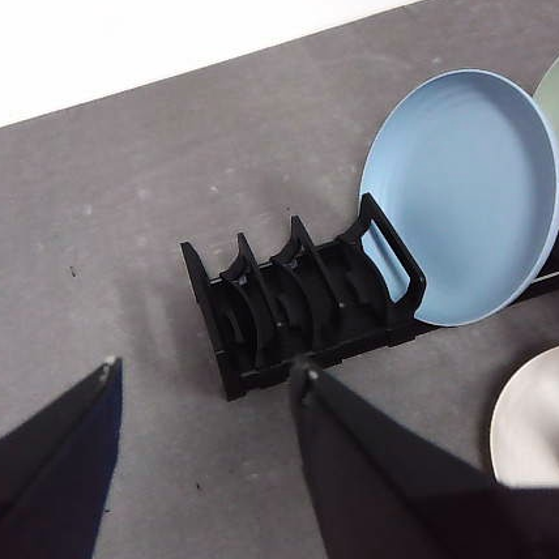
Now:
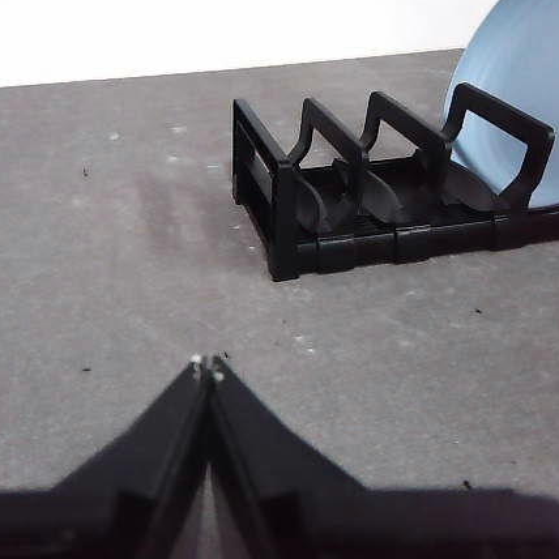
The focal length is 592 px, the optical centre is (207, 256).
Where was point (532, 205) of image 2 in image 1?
[416, 317]
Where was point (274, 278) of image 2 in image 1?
[228, 398]
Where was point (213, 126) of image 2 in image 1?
[172, 182]
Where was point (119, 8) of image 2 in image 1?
[66, 44]
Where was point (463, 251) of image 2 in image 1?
[368, 350]
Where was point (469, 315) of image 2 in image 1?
hidden
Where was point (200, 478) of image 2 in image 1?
on the gripper
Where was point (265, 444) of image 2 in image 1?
on the gripper
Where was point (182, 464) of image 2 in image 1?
on the gripper
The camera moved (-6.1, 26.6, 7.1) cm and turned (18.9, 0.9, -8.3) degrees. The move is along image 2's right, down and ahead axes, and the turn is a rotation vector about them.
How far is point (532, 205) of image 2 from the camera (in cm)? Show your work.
Same point in image 1: (416, 317)
Lens distortion: small
Without the rotation = (416, 317) rotated by (-18.9, -0.9, 8.3) degrees = (400, 561)
Shift in y = 561 - 205 = 356 px
Pixels from centre = 561 - 256 = 305 px
Depth = (focal length * move down - pixels from centre * move ahead) / shift = (592 * 26.6 - 305 * 7.1) / 356 = (15747.2 - 2165.5) / 356 = 13581.7 / 356 = 38.2 cm
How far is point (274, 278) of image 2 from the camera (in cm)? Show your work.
Same point in image 1: (228, 398)
Lens distortion: small
Without the rotation = (228, 398) rotated by (-18.9, -0.9, 8.3) degrees = (182, 632)
Shift in y = 632 - 278 = 354 px
Pixels from centre = 632 - 256 = 376 px
Depth = (focal length * move down - pixels from centre * move ahead) / shift = (592 * 26.6 - 376 * 7.1) / 354 = (15747.2 - 2669.6) / 354 = 13077.6 / 354 = 36.9 cm
